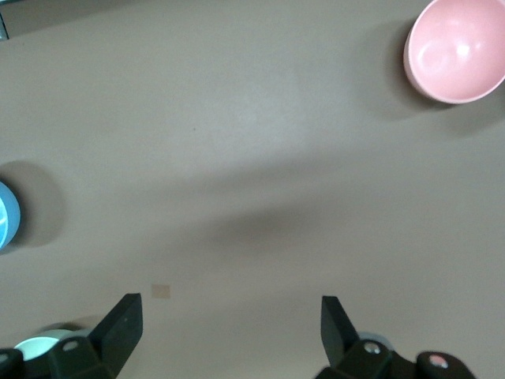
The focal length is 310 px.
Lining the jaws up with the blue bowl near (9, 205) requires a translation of 346 mm to the left and 5 mm up.
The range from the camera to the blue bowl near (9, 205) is 444 mm.
